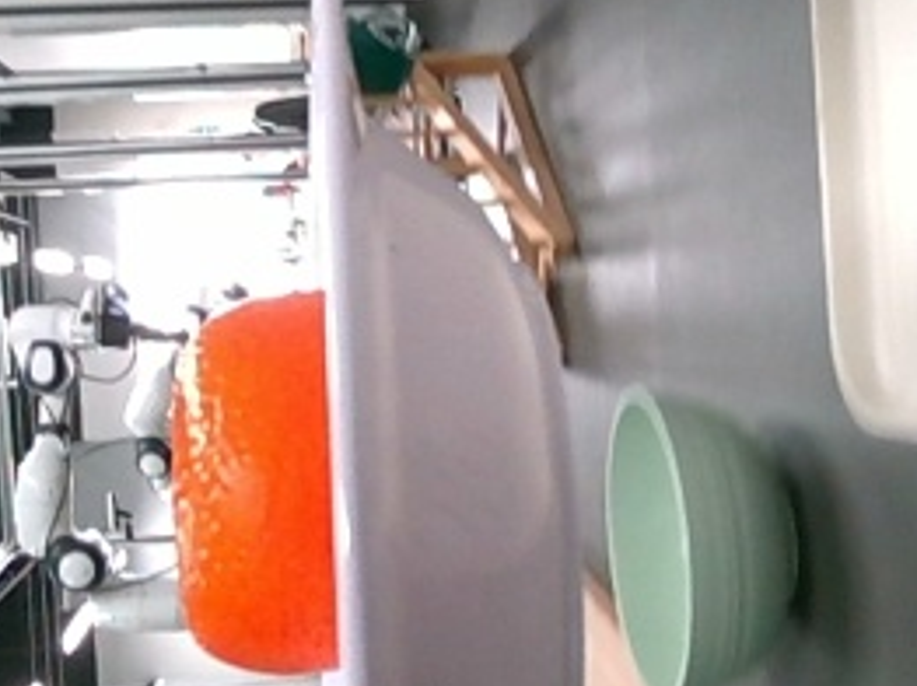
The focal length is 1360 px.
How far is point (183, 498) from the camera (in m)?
0.219
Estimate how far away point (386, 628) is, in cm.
15.7
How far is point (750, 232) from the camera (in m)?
0.584
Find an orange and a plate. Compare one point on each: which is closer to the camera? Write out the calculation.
Orange: pixel (257, 481), depth ≈ 20.6 cm
Plate: pixel (460, 488), depth ≈ 16.8 cm
Depths: 16.8 < 20.6
Closer to the camera: plate
